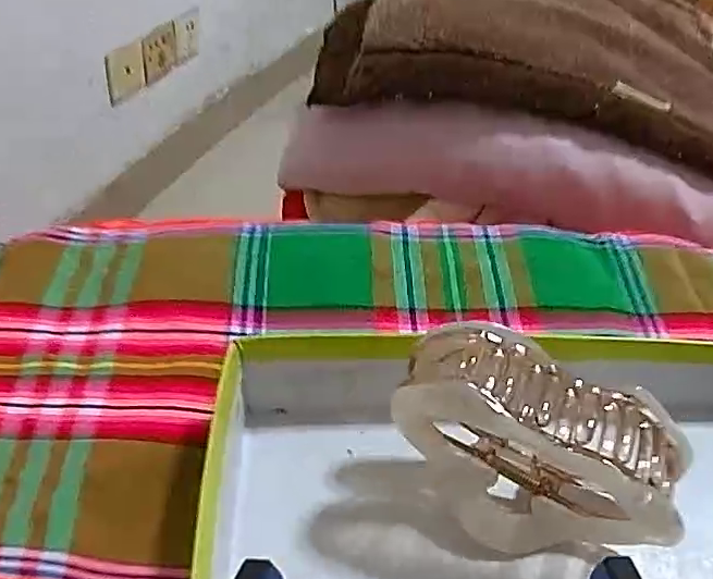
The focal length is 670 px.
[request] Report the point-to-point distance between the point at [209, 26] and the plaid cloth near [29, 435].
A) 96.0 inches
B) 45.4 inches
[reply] B
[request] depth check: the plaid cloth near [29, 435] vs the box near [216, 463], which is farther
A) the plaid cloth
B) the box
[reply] A
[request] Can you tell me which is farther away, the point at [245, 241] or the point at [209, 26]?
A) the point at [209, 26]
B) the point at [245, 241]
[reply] A
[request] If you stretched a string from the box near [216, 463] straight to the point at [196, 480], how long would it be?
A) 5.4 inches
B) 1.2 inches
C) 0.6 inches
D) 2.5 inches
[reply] B
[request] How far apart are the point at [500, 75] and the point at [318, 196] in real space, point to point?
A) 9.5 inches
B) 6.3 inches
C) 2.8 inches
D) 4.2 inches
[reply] B
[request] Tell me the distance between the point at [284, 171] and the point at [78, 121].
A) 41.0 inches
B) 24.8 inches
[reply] B
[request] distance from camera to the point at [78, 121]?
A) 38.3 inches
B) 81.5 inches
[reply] A
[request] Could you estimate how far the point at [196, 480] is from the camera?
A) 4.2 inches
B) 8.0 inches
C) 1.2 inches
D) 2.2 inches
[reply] B
